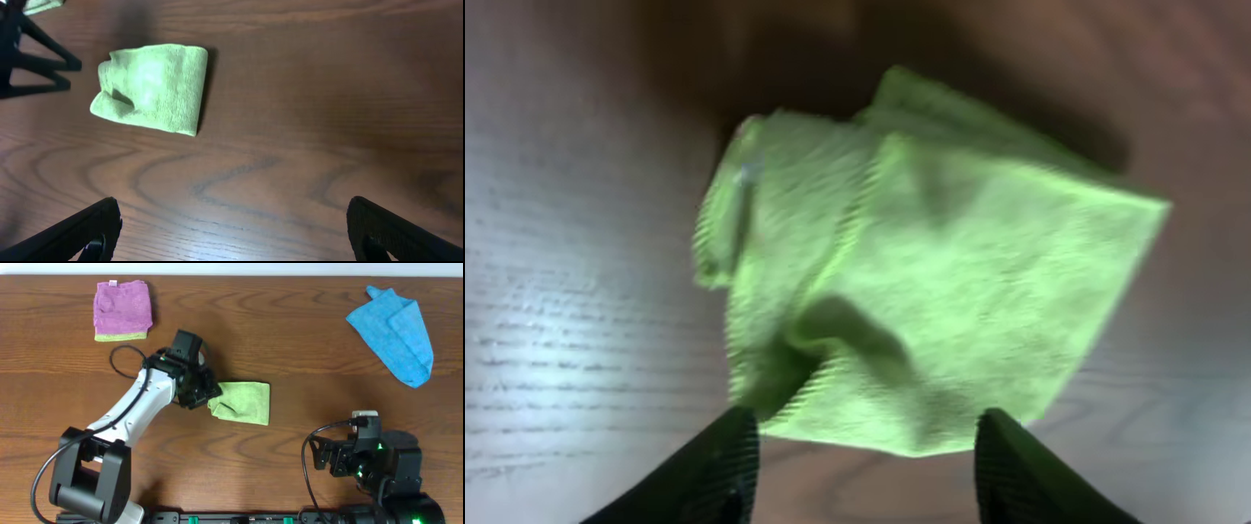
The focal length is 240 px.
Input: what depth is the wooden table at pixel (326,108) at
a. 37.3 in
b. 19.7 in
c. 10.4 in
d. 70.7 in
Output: c
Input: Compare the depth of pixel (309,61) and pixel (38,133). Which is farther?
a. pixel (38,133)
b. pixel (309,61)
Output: a
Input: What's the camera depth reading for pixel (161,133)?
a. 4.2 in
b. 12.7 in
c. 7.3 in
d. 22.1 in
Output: b
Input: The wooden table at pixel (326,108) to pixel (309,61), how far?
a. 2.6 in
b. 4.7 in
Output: a
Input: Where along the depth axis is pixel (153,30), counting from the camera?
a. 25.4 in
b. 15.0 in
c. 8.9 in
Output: b
